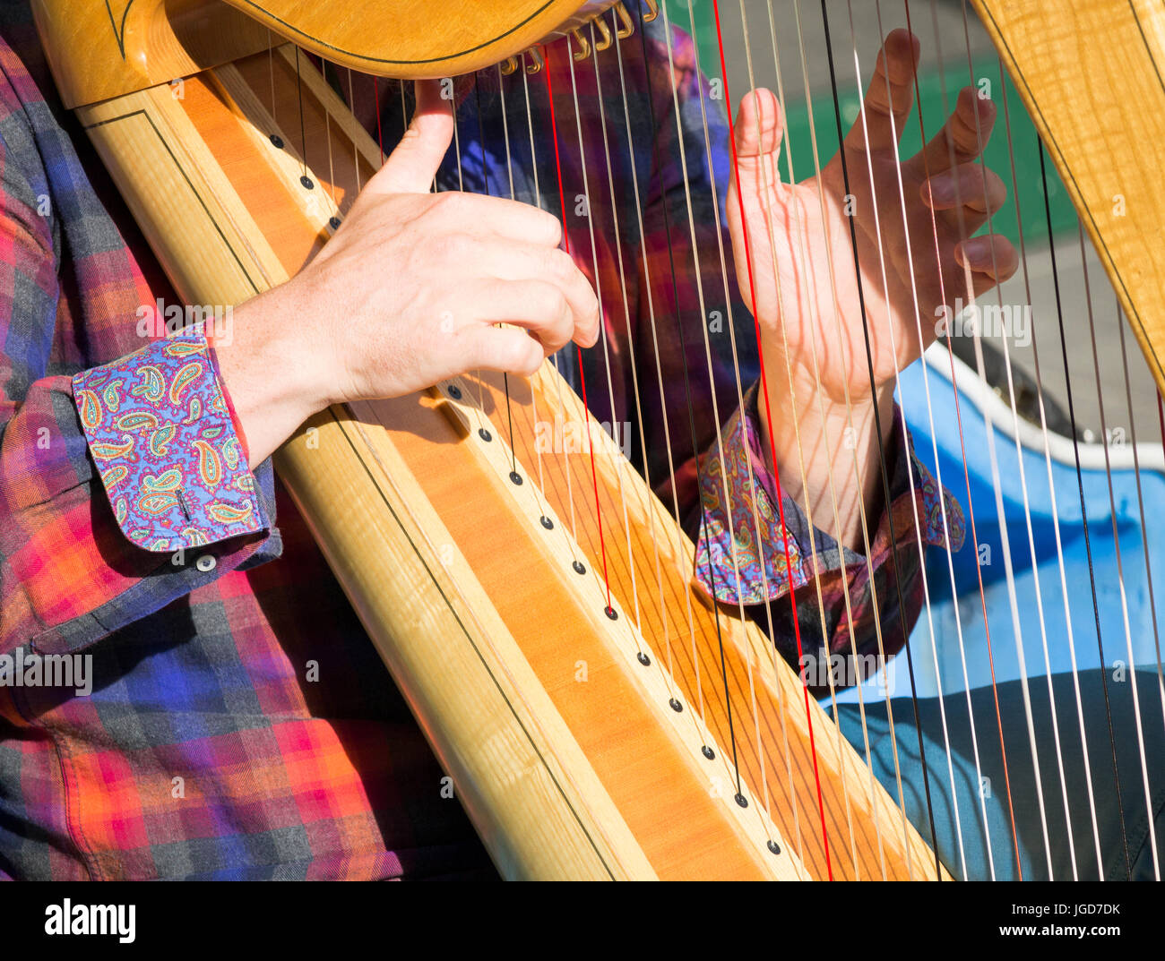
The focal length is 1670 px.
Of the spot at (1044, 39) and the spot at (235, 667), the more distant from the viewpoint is the spot at (235, 667).
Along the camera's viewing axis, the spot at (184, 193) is 75.4 centimetres out.
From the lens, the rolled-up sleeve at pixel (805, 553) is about 79.3 centimetres away.
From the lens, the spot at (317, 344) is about 69.4 centimetres away.
